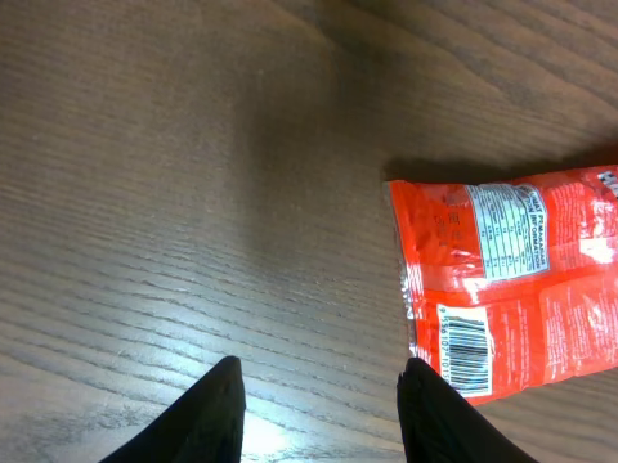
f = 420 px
Please report the distance between the lens and the red snack bag seen at column 549, row 255. Tell me briefly.
17.9cm.
Please report the distance between the lens and the white barcode label seen at column 465, row 340. Tell me briefly.
18.2cm.
The red snack bag seen at column 549, row 255 left of the gripper?
No.
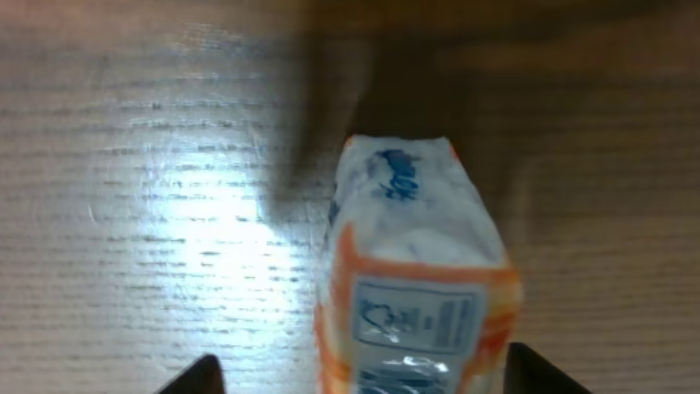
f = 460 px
Please report the distance between the lens and the white barcode label seen at column 417, row 319. Tell me briefly.
6.9cm.
